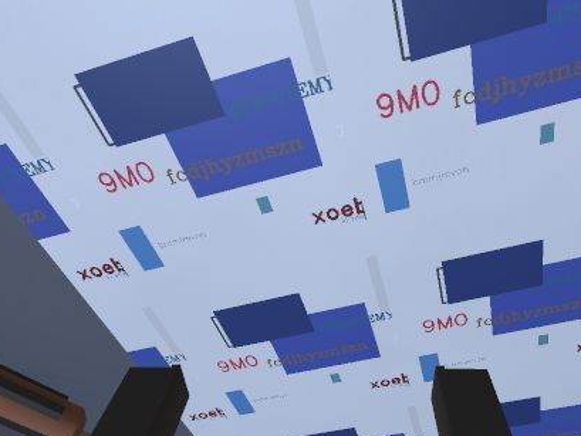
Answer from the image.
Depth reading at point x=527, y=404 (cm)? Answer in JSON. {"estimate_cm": 15.7}
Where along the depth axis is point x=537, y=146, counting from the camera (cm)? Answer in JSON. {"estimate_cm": 10.8}
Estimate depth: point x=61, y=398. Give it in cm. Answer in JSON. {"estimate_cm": 16.7}
